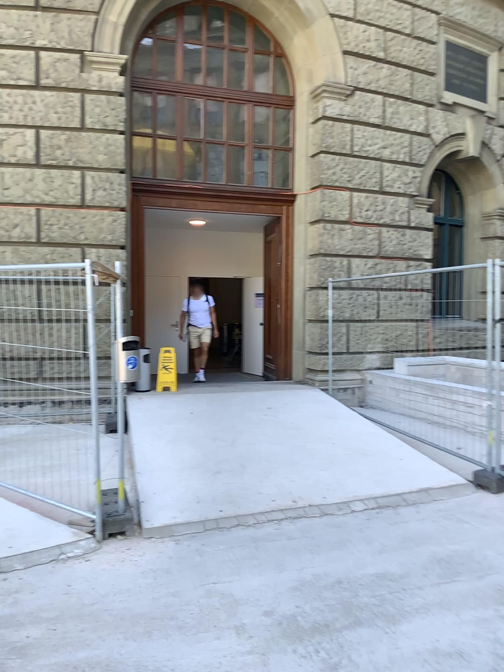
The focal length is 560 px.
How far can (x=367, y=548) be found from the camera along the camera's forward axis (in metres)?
3.74

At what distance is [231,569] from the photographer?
3475 millimetres

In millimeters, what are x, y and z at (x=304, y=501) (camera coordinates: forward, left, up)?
(4500, -432, -1392)

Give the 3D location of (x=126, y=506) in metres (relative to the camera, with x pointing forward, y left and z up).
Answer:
(4.12, 0.92, -1.31)

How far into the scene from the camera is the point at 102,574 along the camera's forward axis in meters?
3.43

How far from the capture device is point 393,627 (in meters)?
2.83

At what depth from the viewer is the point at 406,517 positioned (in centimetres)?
430

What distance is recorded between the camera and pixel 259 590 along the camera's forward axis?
10.5 feet

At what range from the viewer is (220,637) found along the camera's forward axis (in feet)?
9.13

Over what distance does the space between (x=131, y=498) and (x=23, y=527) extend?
33.3 inches

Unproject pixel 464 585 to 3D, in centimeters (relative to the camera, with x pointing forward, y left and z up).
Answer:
(322, -123, -148)

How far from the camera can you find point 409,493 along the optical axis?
4.71m

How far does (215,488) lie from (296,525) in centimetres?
85

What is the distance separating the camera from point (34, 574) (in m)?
3.43
